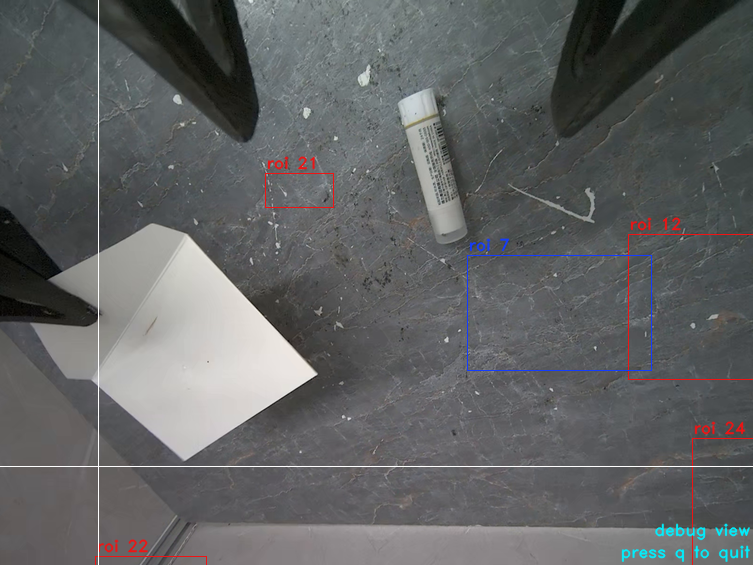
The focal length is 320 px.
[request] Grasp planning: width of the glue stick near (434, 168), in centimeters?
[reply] That'd be about 2.5 centimetres.
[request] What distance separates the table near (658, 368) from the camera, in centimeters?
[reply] It's about 28.2 centimetres away.
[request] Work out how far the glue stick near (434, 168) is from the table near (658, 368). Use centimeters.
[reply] approx 26.0 centimetres
